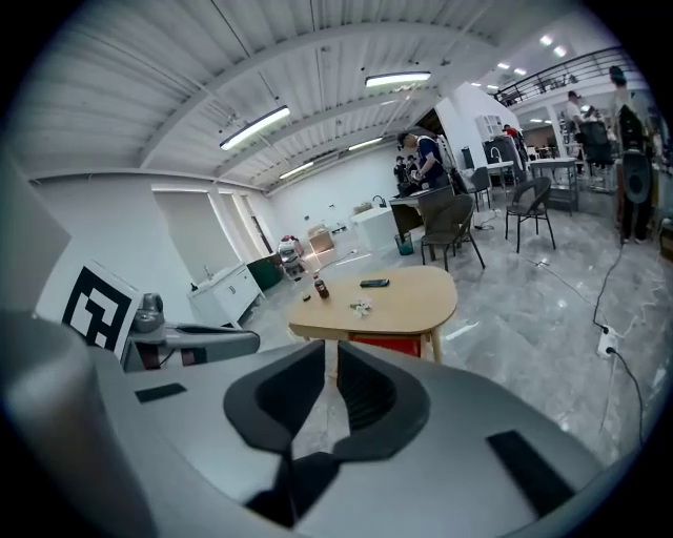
The depth at the point at (222, 317) is 6.0 ft.
The Euclidean distance from the point at (237, 297) to the point at (431, 327) measures 7.9 ft.
Seen from the camera, the point at (237, 297) lies at a depth of 6.9 ft.
Between the point at (304, 278) and the point at (420, 285), the one that comes first in depth is the point at (420, 285).
Measured from the camera, the point at (332, 153) is 15.0 ft away.
The camera is separated from the point at (380, 224) by 8.5 ft.
Relative to the camera, the point at (431, 327) sits at a depth of 1.6 ft.
